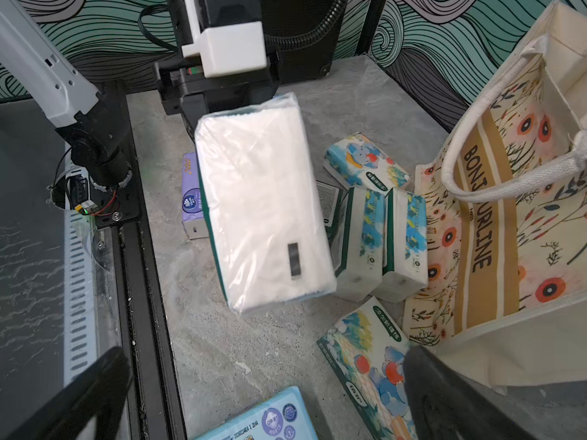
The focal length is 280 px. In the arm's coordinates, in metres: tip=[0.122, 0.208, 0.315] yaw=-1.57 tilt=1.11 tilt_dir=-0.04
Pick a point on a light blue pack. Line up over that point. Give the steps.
Light blue pack: pixel (255, 429)
Where the gripper would land: (238, 408)
Gap right in the picture ≈ 0.018 m
Gap up in the picture ≈ -0.018 m
Picture right, in the arm's axes = (cos(yaw), sin(yaw)) = (cos(-1.57), sin(-1.57)) = (0.001, -1.000)
Picture up, in the arm's axes = (-sin(yaw), cos(yaw)) = (1.000, 0.001)
Move = gap right * picture right + gap up * picture up = 0.018 * (0.001, -1.000) + (-0.018) * (1.000, 0.001) = (-0.018, -0.018) m
Goal = tip + move = (0.122, 0.208) + (-0.018, -0.018) = (0.104, 0.190) m
Distance to move = sqrt((-0.018)^2 + (-0.018)^2) = 0.025 m
Lined up before moving (within 0.02 m)? 0.025 >= 0.02, so no
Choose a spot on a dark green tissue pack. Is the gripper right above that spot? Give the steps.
Dark green tissue pack: pixel (264, 216)
Where the gripper would land: (238, 408)
Gap right in the picture ≈ 0.002 m
Gap up in the picture ≈ 0.059 m
Picture right, in the arm's axes = (cos(yaw), sin(yaw)) = (cos(-1.57), sin(-1.57)) = (0.001, -1.000)
Picture up, in the arm's axes = (-sin(yaw), cos(yaw)) = (1.000, 0.001)
Move = gap right * picture right + gap up * picture up = 0.002 * (0.001, -1.000) + 0.059 * (1.000, 0.001) = (0.059, -0.002) m
Goal = tip + move = (0.122, 0.208) + (0.059, -0.002) = (0.181, 0.206) m
Distance to move = sqrt(0.059^2 + (-0.002)^2) = 0.059 m
Lined up (within 0.02 m)? 0.059 >= 0.02, so no
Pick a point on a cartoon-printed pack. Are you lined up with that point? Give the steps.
Cartoon-printed pack: pixel (371, 366)
Where the gripper would land: (238, 408)
Gap right in the picture ≈ 0.154 m
Gap up in the picture ≈ 0.039 m
Picture right, in the arm's axes = (cos(yaw), sin(yaw)) = (cos(-1.57), sin(-1.57)) = (0.001, -1.000)
Picture up, in the arm's axes = (-sin(yaw), cos(yaw)) = (1.000, 0.001)
Move = gap right * picture right + gap up * picture up = 0.154 * (0.001, -1.000) + 0.039 * (1.000, 0.001) = (0.039, -0.154) m
Goal = tip + move = (0.122, 0.208) + (0.039, -0.154) = (0.161, 0.054) m
Distance to move = sqrt(0.039^2 + (-0.154)^2) = 0.159 m
Lined up (within 0.02 m)? 0.159 >= 0.02, so no
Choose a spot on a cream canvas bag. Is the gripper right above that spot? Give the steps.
Cream canvas bag: pixel (541, 216)
Where the gripper would land: (238, 408)
Gap right in the picture ≈ 0.290 m
Gap up in the picture ≈ 0.144 m
Picture right, in the arm's axes = (cos(yaw), sin(yaw)) = (cos(-1.57), sin(-1.57)) = (0.001, -1.000)
Picture up, in the arm's axes = (-sin(yaw), cos(yaw)) = (1.000, 0.001)
Move = gap right * picture right + gap up * picture up = 0.290 * (0.001, -1.000) + 0.144 * (1.000, 0.001) = (0.144, -0.290) m
Goal = tip + move = (0.122, 0.208) + (0.144, -0.290) = (0.266, -0.082) m
Distance to move = sqrt(0.144^2 + (-0.290)^2) = 0.324 m
Lined up (within 0.02 m)? 0.324 >= 0.02, so no
